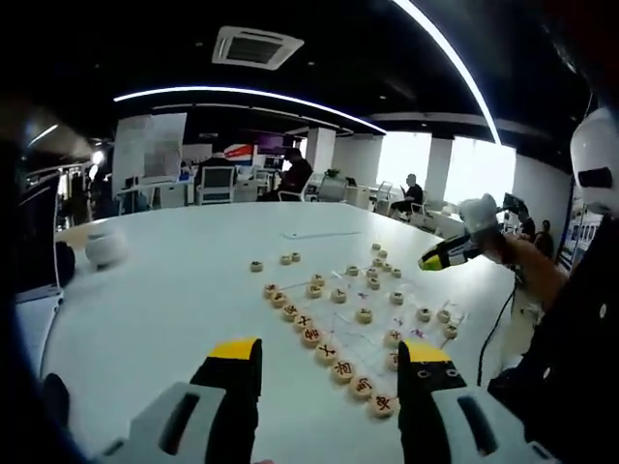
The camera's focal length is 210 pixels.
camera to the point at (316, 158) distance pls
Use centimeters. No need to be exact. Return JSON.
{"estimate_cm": 584}
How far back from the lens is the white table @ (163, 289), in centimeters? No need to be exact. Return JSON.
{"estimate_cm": 27}
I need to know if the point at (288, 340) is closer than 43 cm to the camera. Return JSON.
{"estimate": true}
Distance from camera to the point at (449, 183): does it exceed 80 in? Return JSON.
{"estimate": true}
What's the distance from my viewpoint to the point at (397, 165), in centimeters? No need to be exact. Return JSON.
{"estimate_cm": 473}
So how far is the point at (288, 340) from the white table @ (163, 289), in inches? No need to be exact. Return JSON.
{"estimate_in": 9}
